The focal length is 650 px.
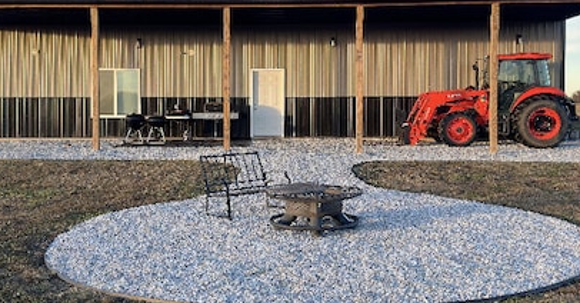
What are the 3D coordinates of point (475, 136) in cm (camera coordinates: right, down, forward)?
(379, -32, 1351)

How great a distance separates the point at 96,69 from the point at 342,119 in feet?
20.8

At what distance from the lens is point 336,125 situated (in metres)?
16.2

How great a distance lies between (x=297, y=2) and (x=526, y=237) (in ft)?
22.9

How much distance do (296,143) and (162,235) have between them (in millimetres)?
8292

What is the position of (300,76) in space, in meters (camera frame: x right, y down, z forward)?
(0.26, -1.87, 16.07)

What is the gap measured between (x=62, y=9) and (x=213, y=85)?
14.3ft

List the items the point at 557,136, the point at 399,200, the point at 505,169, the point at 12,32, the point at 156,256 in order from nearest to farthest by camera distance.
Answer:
the point at 156,256 → the point at 399,200 → the point at 505,169 → the point at 557,136 → the point at 12,32

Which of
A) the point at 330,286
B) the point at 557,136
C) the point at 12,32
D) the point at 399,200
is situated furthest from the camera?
the point at 12,32

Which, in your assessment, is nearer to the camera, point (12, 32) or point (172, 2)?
point (172, 2)

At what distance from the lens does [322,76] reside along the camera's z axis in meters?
16.1

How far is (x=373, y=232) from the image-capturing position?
6688mm

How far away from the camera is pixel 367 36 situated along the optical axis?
15.9m

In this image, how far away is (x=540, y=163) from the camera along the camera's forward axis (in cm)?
1155

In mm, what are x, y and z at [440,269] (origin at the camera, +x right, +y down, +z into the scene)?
(1220, 954, 5392)

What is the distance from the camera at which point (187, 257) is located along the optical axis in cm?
569

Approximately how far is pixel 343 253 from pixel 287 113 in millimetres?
10499

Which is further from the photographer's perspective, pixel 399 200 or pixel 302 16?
pixel 302 16

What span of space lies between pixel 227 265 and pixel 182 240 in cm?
103

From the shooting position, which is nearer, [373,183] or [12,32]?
[373,183]

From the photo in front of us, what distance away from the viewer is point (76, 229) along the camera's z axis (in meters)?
6.84

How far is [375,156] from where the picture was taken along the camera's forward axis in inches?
484

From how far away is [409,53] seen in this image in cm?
1598
